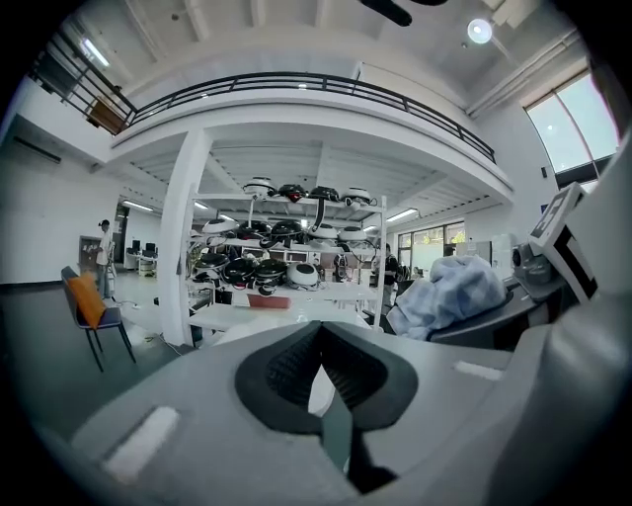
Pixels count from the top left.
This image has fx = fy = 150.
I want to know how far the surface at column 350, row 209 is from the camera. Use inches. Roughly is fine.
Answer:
50 inches
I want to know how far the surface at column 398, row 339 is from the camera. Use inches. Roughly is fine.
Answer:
3 inches
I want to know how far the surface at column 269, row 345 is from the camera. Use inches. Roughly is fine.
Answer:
3 inches
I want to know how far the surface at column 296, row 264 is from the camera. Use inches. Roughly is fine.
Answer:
58 inches
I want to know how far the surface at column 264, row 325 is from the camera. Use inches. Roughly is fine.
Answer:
43 inches
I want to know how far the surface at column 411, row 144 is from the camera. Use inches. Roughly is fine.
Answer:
49 inches
